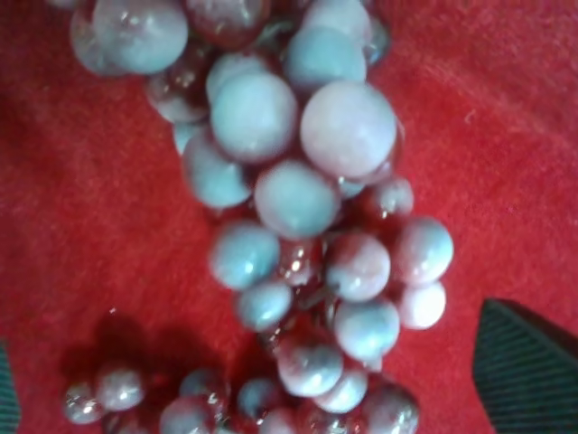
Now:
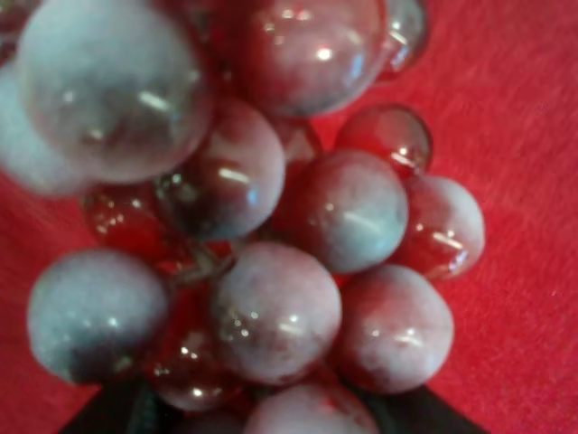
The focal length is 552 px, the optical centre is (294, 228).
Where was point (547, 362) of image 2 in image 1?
[560, 296]
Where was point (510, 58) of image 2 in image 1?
out of view
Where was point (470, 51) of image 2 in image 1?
out of view
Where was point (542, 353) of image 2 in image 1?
[555, 286]
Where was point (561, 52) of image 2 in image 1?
out of view
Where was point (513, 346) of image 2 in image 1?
[526, 279]
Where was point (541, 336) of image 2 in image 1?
[555, 269]
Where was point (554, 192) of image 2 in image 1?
out of view
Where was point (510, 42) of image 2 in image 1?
out of view
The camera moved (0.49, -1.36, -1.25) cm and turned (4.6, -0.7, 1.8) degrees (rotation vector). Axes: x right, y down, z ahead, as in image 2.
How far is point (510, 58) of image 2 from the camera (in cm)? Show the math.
Match in image 1: out of view, so can't triangulate
Depth by eye ≈ 18.5 cm
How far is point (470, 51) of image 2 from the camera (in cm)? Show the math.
Match in image 1: out of view, so can't triangulate
Depth by eye ≈ 18.3 cm
